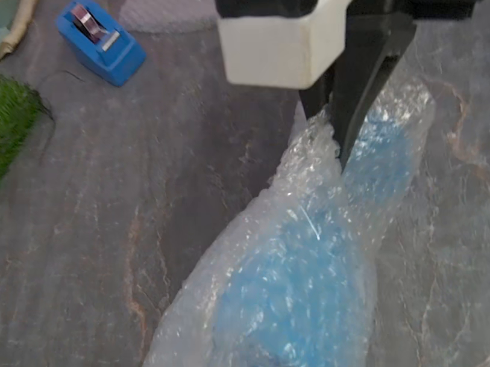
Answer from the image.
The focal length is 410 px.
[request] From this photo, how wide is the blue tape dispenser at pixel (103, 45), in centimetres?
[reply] 6
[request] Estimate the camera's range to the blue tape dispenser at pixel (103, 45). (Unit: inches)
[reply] 18
